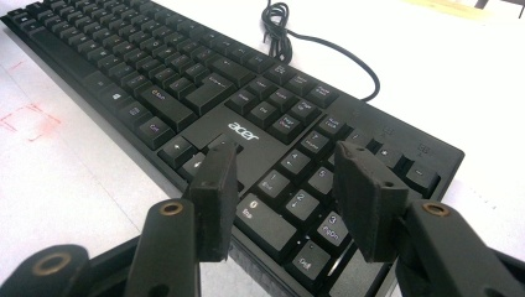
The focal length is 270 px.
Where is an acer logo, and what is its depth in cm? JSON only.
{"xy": [234, 126], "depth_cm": 17.6}
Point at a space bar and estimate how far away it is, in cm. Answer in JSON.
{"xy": [62, 53], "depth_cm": 23.4}
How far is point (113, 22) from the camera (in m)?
0.26
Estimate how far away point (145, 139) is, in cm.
16.9
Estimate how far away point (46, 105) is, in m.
0.22
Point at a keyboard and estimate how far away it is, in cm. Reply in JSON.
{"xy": [190, 92], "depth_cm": 19.7}
